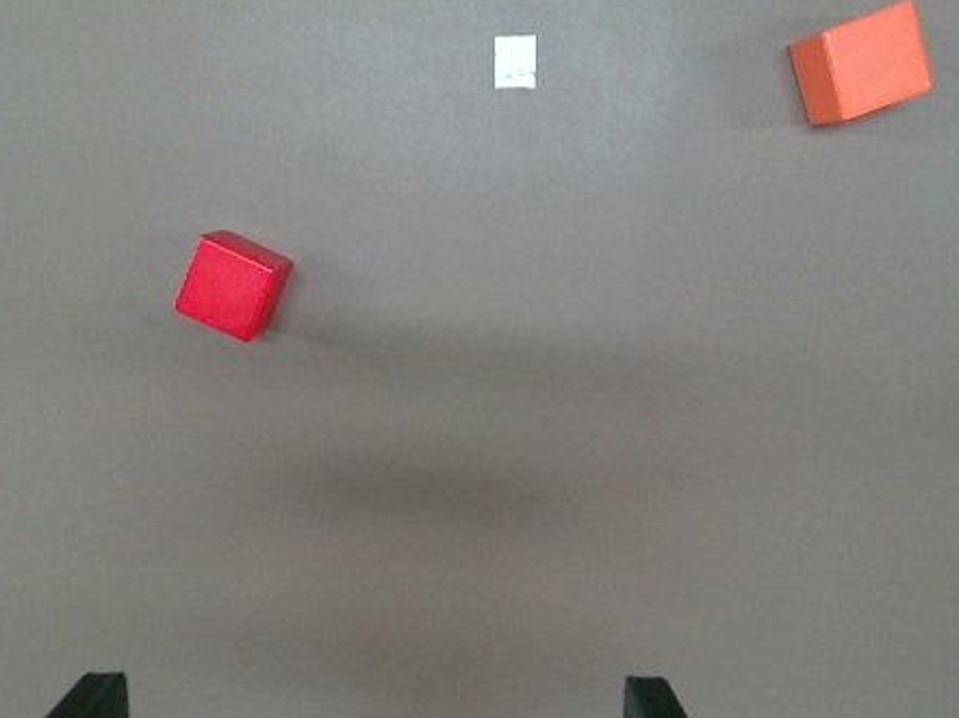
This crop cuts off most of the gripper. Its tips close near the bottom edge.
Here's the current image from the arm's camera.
1. For the next grasp on the red block @ (235, 283), shift left or shift right?
Pretty sure it's left.
2. How far in front of the tool tip does the red block @ (235, 283) sit along the tool axis, ignoring sideways offset?
0.330 m from the fingertips.
